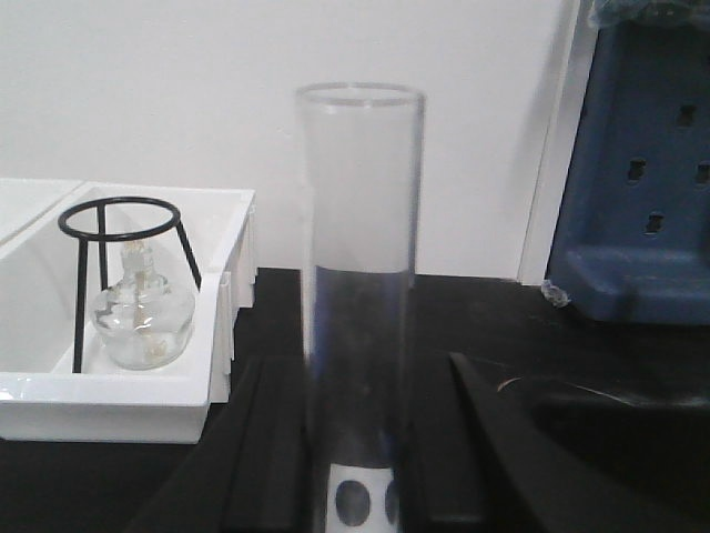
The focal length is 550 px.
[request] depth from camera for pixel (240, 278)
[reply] 49.0 centimeters
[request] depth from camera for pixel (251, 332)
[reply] 50.0 centimeters
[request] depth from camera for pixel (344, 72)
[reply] 53.8 centimeters
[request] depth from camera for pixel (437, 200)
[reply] 59.4 centimeters
